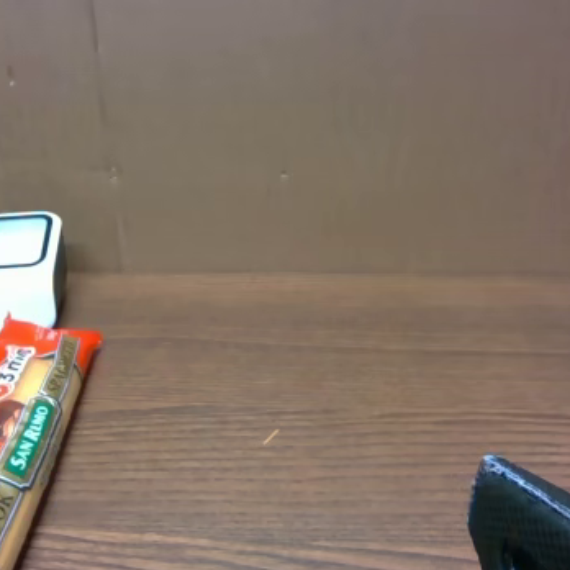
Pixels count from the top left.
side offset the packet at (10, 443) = 12 centimetres left
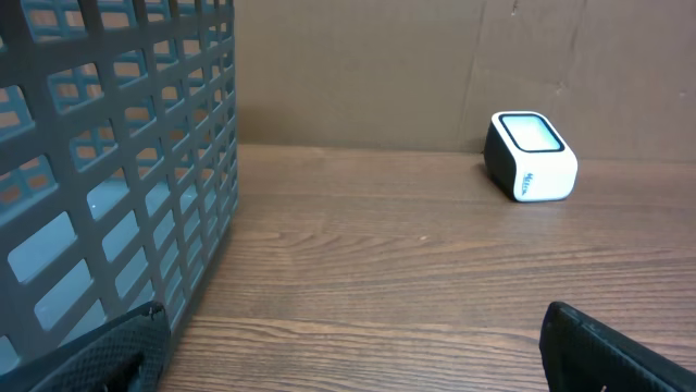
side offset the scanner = 24 centimetres right
